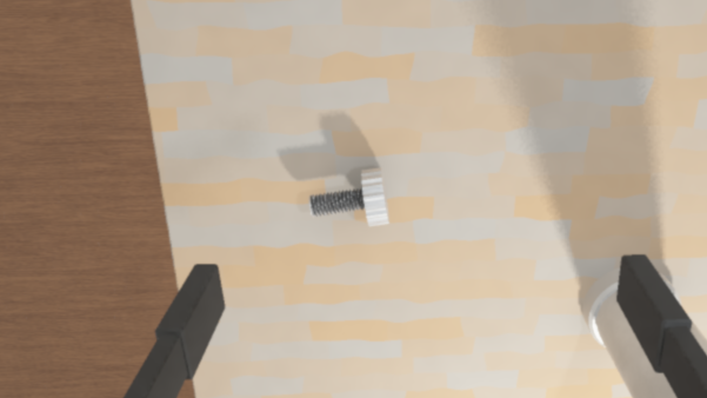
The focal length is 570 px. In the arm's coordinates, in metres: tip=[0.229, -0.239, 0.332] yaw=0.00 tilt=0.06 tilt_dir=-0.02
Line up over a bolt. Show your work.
Bolt: pixel (357, 199)
Spot straight below the gripper: (386, 37)
Error right in the picture ≈ -0.032 m
Error up in the picture ≈ -0.130 m
Picture right, in the arm's axes = (cos(yaw), sin(yaw)) = (cos(0.00), sin(0.00)) = (1.000, 0.000)
Picture up, in the arm's axes = (-sin(yaw), cos(yaw)) = (0.000, 1.000)
Move = error right · picture right + error up · picture up = -0.032 · (1.000, 0.000) + (-0.130) · (0.000, 1.000) = (-0.032, -0.130) m
New position = tip + move = (0.229, -0.239) + (-0.032, -0.130) = (0.197, -0.369) m
Length of the move = √((-0.032)² + (-0.130)²) = 0.134 m
Lined up to begin with (within 0.02 m)? 0.134 ≥ 0.02, so no
